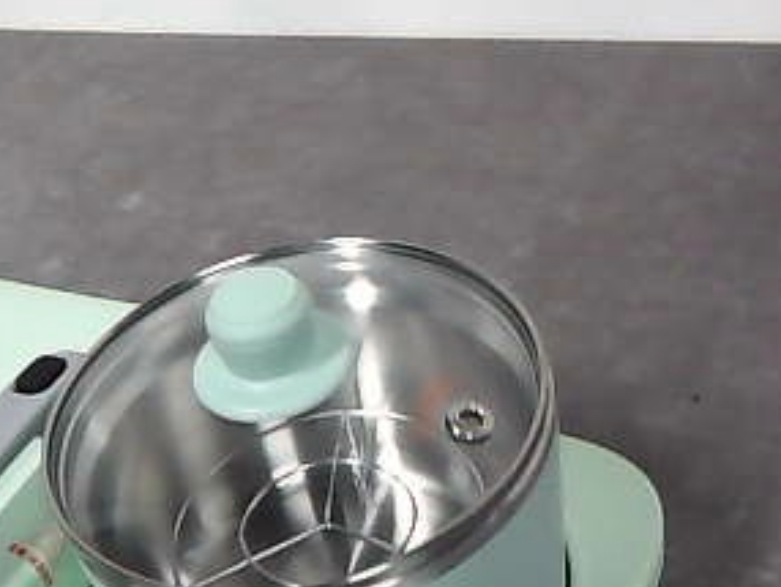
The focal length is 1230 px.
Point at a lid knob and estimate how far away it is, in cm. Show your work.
Location: (277, 356)
Endpoints: (210, 302), (314, 406)
Apparent size = √((314 − 210)² + (406 − 302)²) = 147 px
True size ≈ 4.3 cm
Depth = focal length × true size ÷ apparent size = 1230 × 4.3 ÷ 147 = 36.0 cm
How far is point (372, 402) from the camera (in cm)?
39.1
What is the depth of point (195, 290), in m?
0.418
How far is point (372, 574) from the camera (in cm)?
32.4
